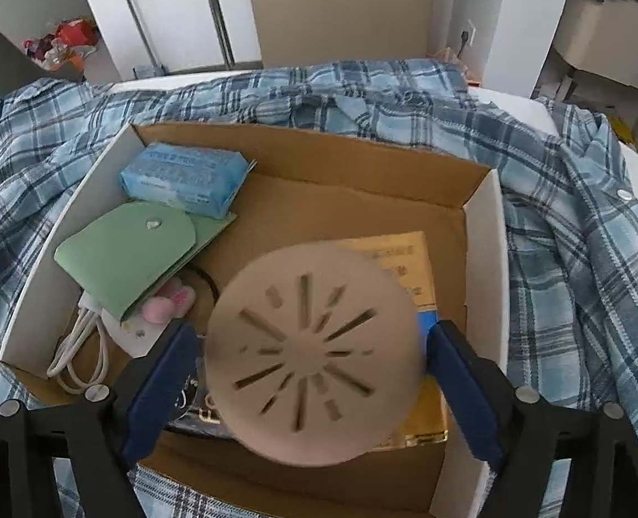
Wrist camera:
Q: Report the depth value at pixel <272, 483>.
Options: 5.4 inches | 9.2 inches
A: 5.4 inches
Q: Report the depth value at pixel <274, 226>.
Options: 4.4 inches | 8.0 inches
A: 8.0 inches
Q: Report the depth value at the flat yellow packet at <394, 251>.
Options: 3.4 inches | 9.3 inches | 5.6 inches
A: 5.6 inches
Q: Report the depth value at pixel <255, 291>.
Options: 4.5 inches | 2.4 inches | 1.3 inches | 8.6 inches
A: 4.5 inches
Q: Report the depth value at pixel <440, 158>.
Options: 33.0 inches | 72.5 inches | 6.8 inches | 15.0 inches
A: 6.8 inches
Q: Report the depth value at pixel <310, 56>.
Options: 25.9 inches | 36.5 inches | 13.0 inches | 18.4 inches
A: 36.5 inches
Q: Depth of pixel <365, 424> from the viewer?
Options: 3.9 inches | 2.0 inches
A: 3.9 inches
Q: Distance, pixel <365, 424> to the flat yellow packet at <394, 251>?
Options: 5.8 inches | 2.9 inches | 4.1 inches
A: 2.9 inches
